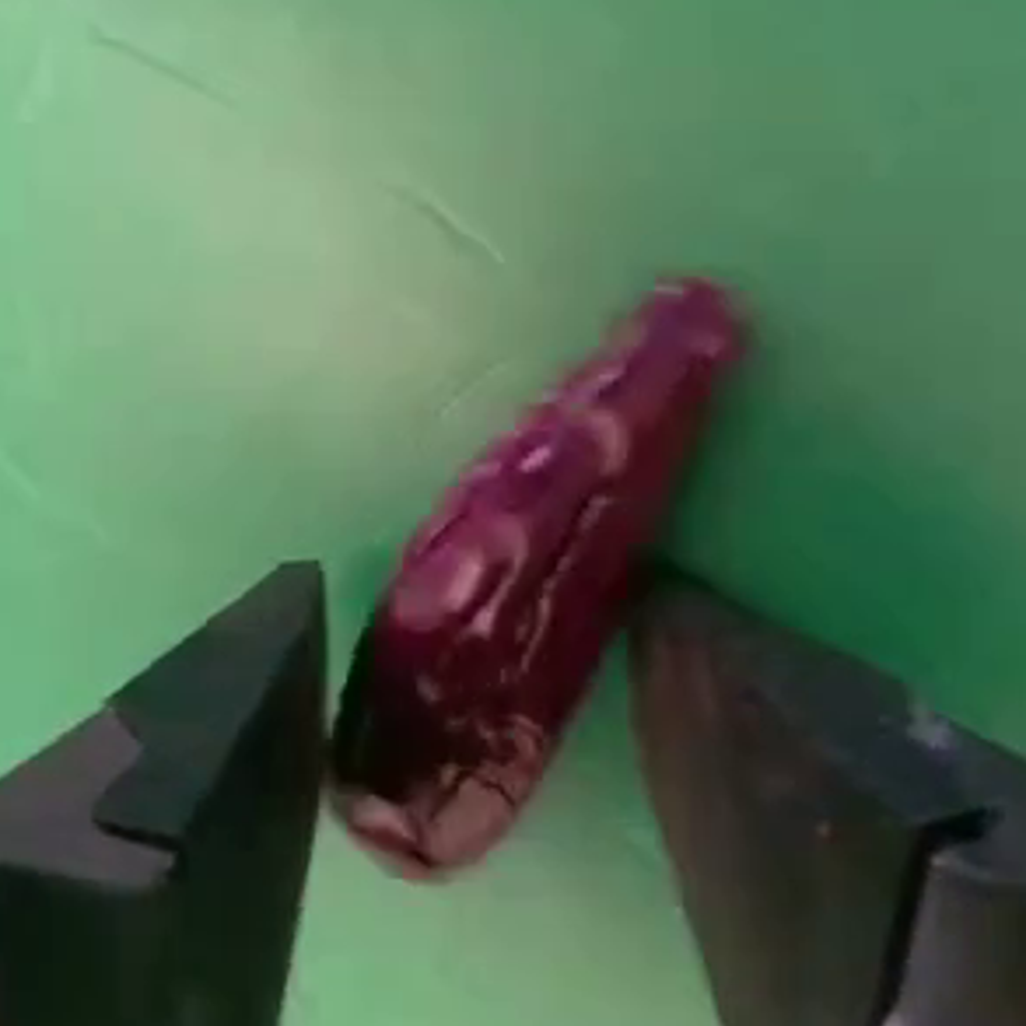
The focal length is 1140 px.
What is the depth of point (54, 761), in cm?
6.7
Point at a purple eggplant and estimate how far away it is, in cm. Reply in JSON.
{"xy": [495, 614], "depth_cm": 8.9}
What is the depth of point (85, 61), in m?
0.124
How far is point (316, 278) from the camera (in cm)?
12.0
